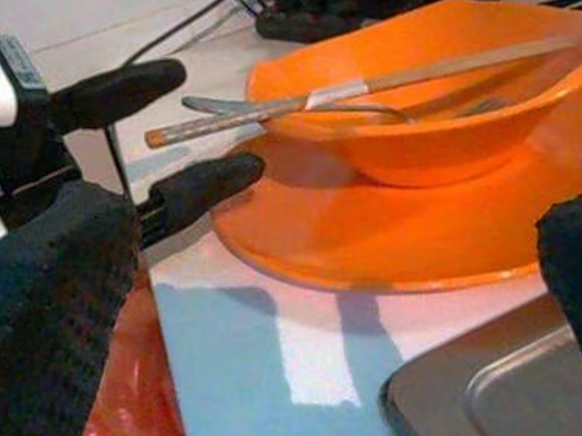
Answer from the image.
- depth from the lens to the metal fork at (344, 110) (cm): 31.6
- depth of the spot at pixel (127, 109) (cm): 30.6
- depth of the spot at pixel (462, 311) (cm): 23.5
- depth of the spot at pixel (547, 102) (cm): 23.8
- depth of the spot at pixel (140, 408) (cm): 42.3
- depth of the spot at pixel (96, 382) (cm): 8.9
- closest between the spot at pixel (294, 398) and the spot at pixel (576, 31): spot at pixel (294, 398)
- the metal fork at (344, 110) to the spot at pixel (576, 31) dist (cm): 12.2
